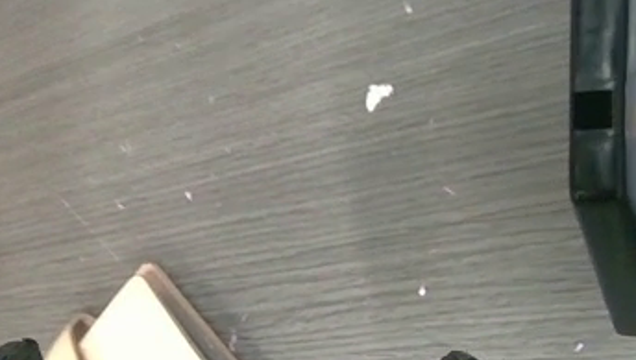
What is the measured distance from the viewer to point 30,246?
0.34 m

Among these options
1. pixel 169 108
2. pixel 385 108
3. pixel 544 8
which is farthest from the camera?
pixel 169 108

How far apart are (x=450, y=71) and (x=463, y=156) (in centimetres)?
2.5

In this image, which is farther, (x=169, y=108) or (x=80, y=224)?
(x=80, y=224)

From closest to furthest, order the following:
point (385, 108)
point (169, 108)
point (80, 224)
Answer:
point (385, 108)
point (169, 108)
point (80, 224)

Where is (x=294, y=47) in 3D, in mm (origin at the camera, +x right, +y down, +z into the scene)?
(-8, -43, 268)

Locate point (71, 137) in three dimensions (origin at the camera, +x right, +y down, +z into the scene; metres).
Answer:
(-0.100, -0.017, 0.320)

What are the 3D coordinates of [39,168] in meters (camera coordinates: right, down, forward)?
(-0.117, -0.005, 0.330)

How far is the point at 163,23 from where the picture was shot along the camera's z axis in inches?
11.49

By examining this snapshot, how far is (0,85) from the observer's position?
33.5 cm

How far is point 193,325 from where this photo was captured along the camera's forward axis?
0.973 ft

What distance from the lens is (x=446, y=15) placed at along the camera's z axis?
0.800ft

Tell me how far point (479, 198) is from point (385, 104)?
41 millimetres

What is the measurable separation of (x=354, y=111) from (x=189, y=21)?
2.80 inches

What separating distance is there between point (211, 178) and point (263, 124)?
0.03 m

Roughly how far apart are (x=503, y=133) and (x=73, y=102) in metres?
0.17

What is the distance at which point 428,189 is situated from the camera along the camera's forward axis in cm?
25.1

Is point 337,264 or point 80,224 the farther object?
point 80,224

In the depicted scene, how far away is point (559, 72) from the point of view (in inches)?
9.08

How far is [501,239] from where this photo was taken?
0.24m

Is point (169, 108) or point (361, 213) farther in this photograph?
point (169, 108)

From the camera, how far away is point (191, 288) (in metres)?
0.30

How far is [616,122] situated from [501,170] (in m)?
0.09
